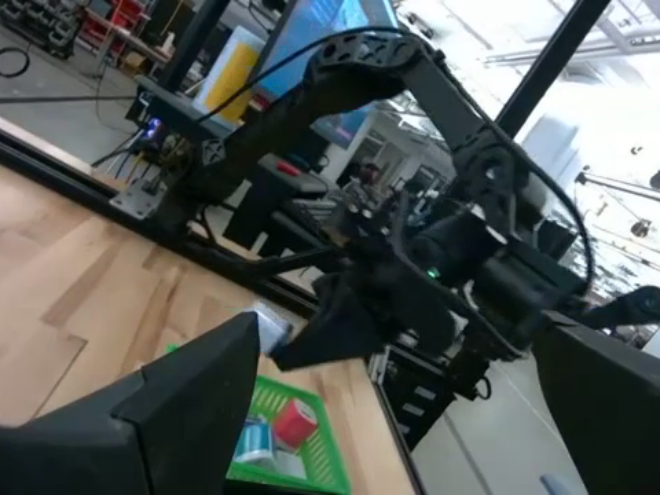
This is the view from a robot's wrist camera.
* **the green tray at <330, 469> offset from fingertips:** 3 centimeters to the left, 23 centimeters down, 18 centimeters forward
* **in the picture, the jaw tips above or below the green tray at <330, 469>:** above
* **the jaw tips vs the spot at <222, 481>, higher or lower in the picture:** higher
